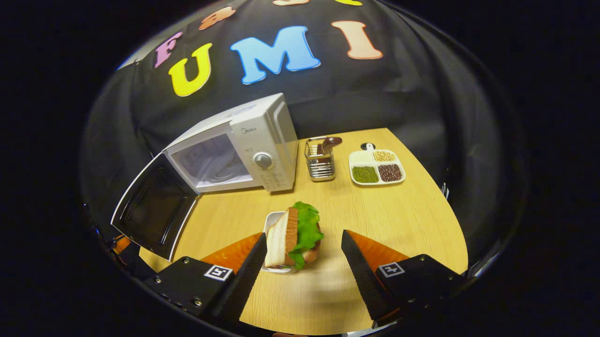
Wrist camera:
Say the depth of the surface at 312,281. 20.1 cm
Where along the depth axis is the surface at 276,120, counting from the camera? 32.5 cm
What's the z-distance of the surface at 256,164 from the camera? 34.0 cm
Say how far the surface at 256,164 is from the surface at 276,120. 12.6 cm
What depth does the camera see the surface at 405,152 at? 40.4 cm
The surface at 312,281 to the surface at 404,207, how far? 25.8 cm
